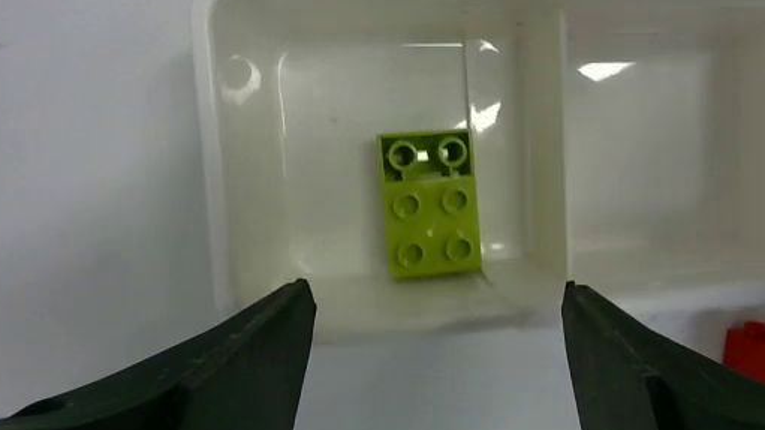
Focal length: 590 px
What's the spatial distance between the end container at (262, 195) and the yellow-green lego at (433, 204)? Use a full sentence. From the end container to the yellow-green lego it is 5.4 cm.
